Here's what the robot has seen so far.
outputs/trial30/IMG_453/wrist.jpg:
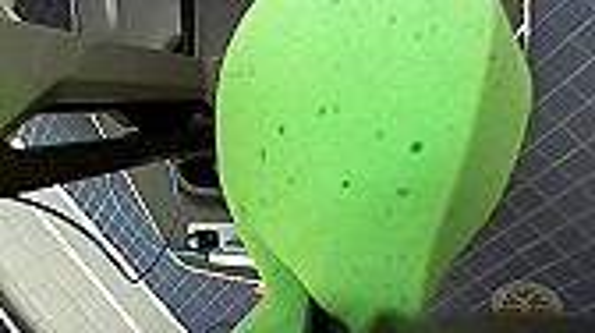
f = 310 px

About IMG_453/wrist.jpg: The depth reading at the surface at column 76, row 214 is 104.9cm.
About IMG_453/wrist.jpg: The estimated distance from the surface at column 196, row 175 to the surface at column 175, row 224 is 9.8cm.
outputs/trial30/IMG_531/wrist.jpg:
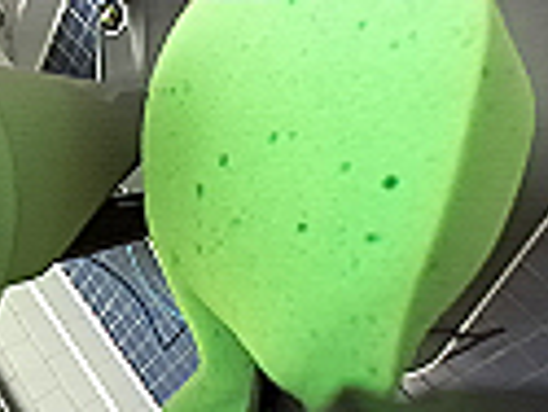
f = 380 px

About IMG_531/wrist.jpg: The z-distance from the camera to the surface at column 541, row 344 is 66.0cm.
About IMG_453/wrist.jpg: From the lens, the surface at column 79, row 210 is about 106.2cm away.
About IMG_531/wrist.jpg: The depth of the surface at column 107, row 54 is 58.1cm.
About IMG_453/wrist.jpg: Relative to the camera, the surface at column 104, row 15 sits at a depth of 50.4cm.
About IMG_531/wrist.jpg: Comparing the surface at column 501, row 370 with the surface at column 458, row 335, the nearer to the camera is the surface at column 458, row 335.
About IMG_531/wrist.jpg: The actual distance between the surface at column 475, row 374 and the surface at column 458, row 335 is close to 38.4cm.
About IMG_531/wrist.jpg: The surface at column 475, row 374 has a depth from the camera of 70.0cm.
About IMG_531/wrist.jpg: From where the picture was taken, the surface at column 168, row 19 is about 52.3cm away.
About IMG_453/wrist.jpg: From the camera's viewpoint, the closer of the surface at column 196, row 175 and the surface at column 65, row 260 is the surface at column 196, row 175.
